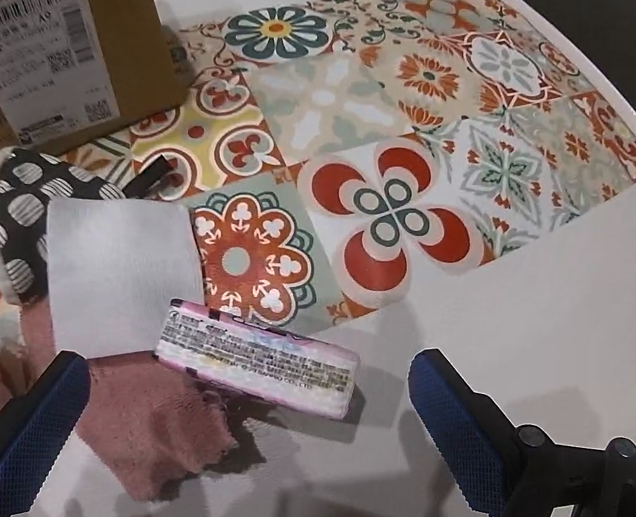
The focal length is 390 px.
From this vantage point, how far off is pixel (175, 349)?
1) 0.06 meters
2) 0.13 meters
2

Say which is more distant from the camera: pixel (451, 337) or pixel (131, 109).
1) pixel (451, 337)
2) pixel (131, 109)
2

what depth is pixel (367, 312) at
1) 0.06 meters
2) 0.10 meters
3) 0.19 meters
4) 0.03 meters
3

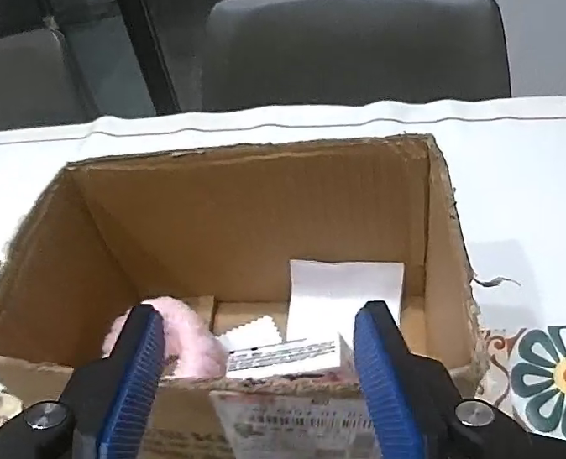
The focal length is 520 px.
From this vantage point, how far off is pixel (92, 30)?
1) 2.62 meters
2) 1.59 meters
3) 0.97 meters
2

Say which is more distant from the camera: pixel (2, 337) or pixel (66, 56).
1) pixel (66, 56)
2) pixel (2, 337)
1

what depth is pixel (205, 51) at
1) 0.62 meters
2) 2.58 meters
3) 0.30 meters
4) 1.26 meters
1

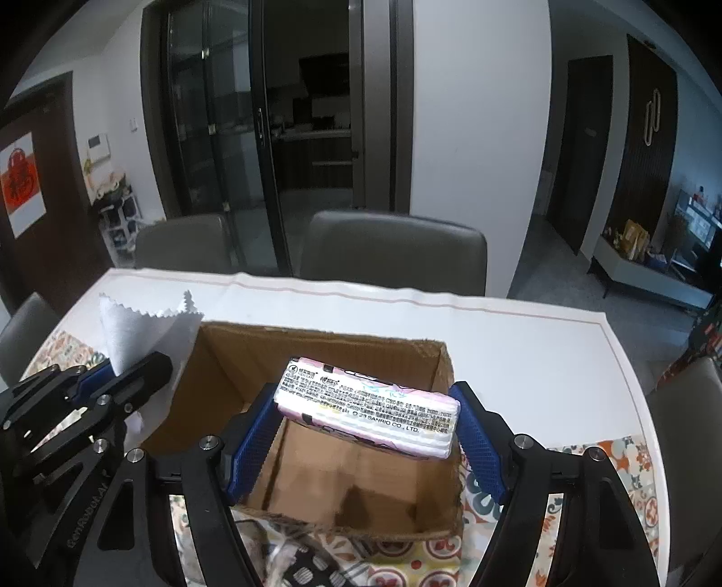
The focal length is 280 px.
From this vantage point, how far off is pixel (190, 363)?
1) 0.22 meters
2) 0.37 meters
1

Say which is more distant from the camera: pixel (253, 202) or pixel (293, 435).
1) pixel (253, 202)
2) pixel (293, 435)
1

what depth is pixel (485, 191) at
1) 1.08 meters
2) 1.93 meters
1

